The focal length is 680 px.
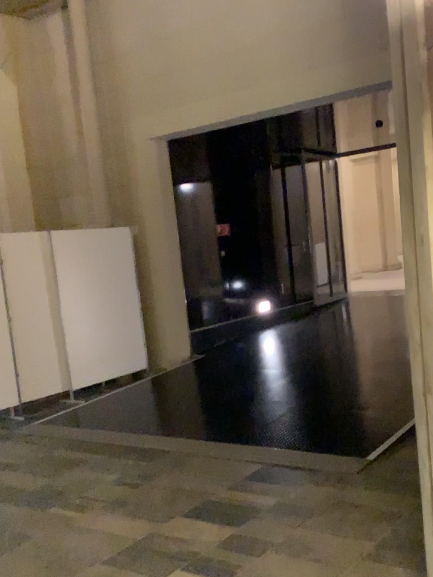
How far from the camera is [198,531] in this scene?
374cm

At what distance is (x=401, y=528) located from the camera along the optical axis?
3481mm

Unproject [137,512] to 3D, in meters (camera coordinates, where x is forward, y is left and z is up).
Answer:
(4.15, 0.49, -1.38)

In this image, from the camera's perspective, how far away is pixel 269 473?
15.1 feet

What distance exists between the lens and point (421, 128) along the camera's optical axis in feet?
7.02

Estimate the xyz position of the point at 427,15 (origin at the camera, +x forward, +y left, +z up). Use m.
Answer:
(1.99, -0.61, 0.79)

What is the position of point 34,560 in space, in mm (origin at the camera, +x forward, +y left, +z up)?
(3604, 968, -1447)

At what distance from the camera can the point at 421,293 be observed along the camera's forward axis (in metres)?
2.23

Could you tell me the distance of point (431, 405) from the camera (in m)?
2.24

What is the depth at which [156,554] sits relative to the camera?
11.5 feet

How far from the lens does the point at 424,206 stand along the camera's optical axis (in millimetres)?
2164

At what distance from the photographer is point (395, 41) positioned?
2214 mm
